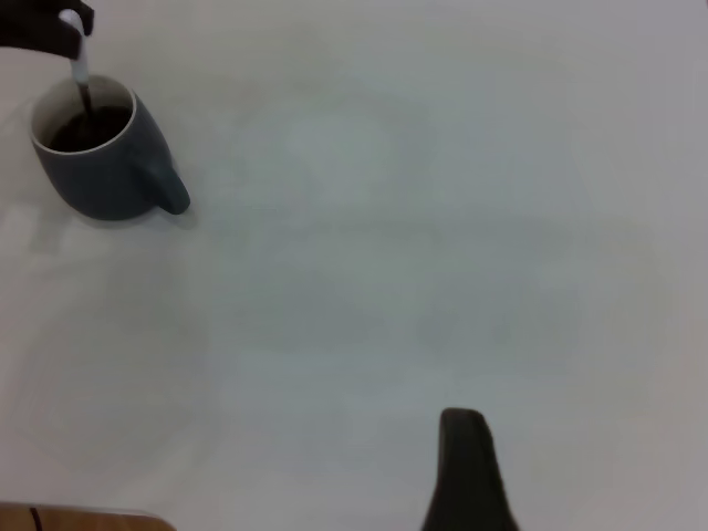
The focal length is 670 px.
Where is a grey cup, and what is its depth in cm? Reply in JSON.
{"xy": [99, 166], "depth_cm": 49.3}
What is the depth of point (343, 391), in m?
0.483
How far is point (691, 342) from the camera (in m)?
0.499
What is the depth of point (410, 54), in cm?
64.2
